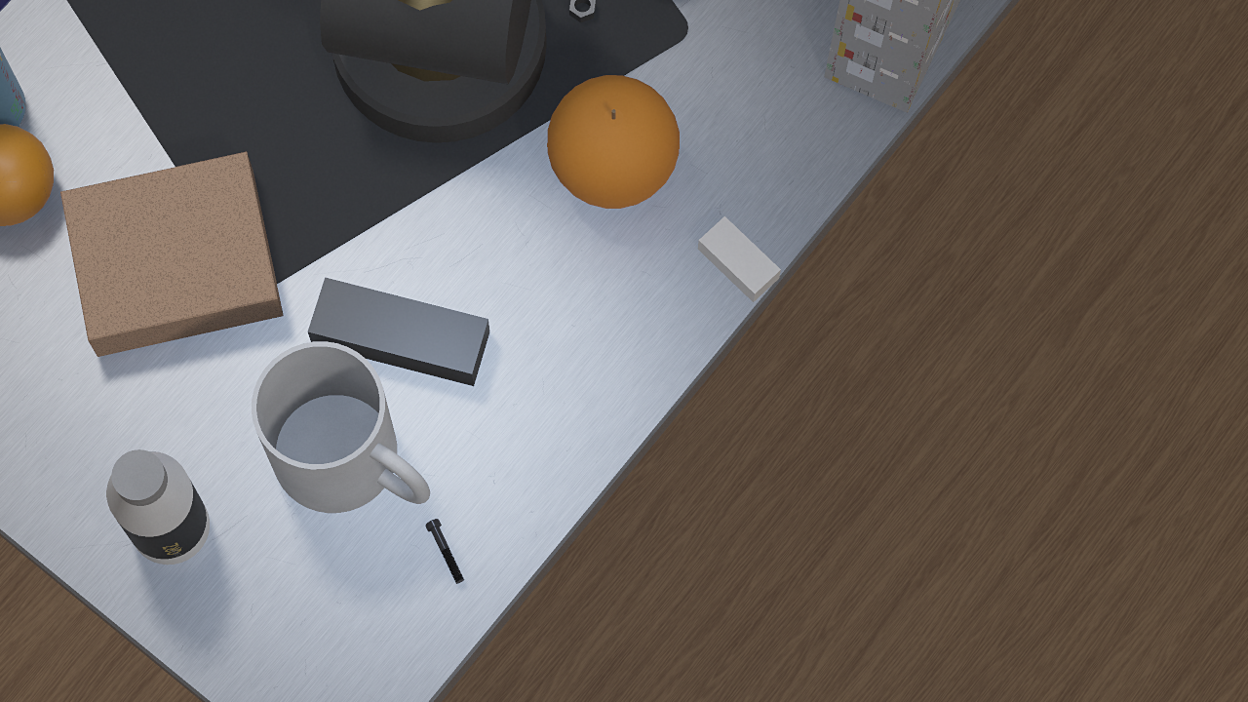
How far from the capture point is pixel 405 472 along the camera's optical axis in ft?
4.981

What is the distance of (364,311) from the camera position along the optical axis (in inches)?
63.42

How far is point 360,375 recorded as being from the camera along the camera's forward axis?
1.558 meters

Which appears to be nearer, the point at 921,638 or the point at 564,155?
the point at 564,155

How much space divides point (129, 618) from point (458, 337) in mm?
263

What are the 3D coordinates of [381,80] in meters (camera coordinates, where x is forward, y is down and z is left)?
(1.648, -0.172, 0.154)

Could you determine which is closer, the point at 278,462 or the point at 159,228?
the point at 278,462

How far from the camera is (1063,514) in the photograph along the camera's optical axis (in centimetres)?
253.2

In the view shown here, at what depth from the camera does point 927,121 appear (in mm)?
2659

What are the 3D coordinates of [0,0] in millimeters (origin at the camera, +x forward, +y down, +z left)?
(2375, -321, 571)

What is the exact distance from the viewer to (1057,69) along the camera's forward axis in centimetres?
267.9

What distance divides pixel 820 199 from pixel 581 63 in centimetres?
18.0

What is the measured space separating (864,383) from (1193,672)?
42.2 cm

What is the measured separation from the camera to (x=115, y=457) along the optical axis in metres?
1.607

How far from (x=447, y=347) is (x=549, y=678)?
928 mm

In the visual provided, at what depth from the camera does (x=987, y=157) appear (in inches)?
104.23

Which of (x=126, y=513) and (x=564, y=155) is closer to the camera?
(x=126, y=513)
